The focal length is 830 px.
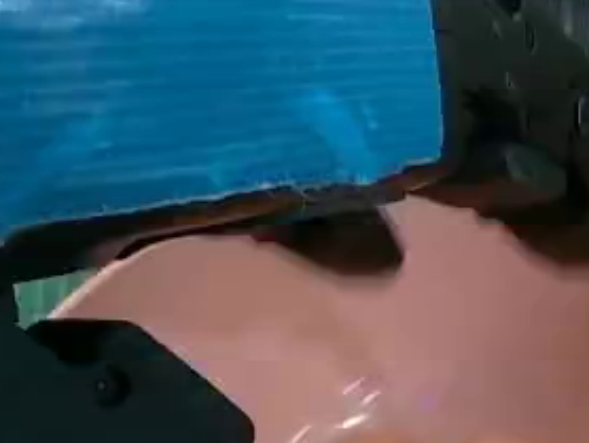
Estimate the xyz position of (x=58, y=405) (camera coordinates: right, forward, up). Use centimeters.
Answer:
(-2.2, 8.1, -1.7)

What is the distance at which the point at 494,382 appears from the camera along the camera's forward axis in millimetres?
239

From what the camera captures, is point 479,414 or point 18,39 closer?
point 18,39

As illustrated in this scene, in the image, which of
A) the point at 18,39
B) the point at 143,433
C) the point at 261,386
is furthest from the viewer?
the point at 261,386

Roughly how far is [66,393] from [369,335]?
17.0 centimetres

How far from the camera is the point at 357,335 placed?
245 mm

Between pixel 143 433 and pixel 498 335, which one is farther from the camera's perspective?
pixel 498 335

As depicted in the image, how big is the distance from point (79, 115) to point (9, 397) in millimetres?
29

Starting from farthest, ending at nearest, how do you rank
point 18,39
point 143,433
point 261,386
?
point 261,386 > point 143,433 > point 18,39

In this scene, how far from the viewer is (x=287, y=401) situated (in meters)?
0.239

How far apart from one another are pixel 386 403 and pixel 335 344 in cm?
2.4

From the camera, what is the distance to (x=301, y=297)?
24.0cm

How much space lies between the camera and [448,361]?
0.244 meters

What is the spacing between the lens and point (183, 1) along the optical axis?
0.067 metres

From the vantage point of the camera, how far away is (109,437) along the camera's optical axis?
8.4 cm

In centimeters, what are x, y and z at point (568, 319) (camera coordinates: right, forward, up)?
(7.9, 23.1, -2.8)

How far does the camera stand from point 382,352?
0.808 feet

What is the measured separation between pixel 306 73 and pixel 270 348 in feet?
0.563

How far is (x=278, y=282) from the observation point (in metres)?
0.237

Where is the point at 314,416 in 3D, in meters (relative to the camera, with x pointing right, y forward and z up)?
(0.006, 0.241, -0.057)
